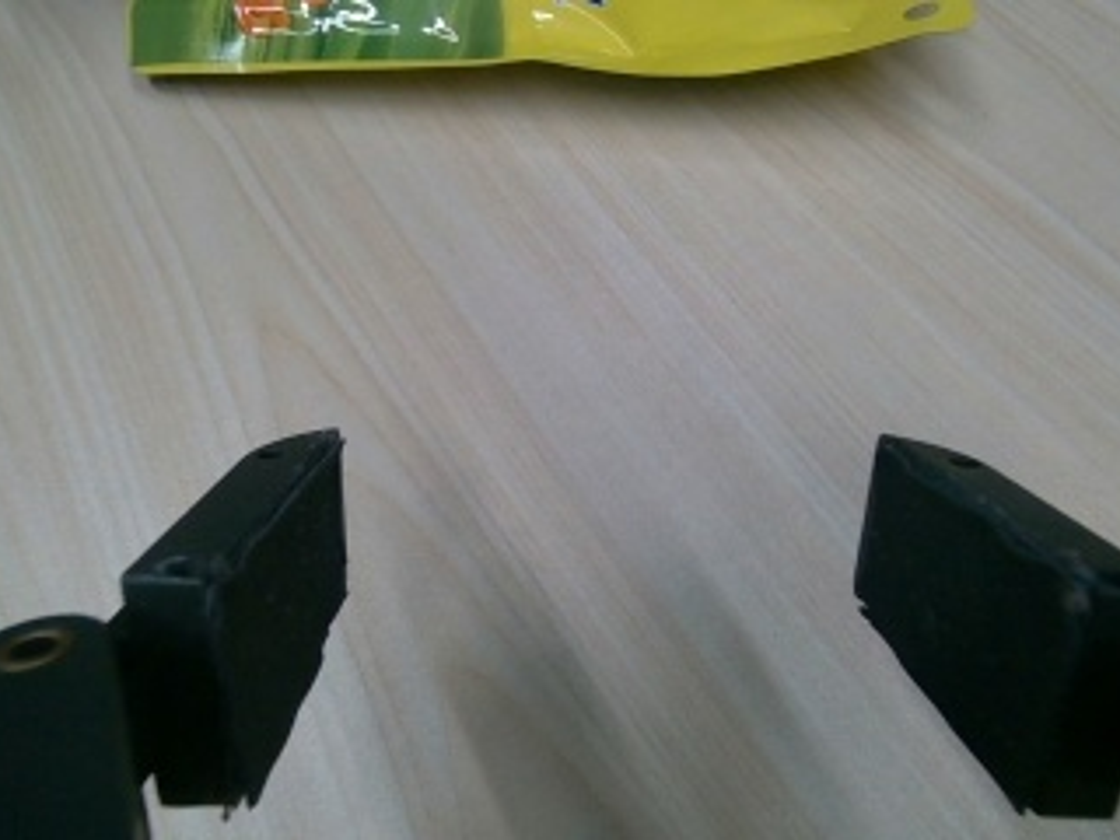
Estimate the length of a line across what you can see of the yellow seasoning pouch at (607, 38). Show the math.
Physical span ≈ 18.9 cm
Edges: (131, 38), (908, 38)
Apparent span = 908 - 131 = 777 px
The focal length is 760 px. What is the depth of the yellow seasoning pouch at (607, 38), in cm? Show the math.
Distance from the camera = focal length · physical span / apparent span = 760 · 18.9 / 777 = 18.5 cm
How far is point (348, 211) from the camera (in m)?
0.18
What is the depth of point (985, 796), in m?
0.12
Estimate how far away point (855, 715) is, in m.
0.12
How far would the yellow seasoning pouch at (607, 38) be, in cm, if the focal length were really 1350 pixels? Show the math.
Distance from the camera = focal length · physical span / apparent span = 1350 · 18.9 / 777 = 32.8 cm
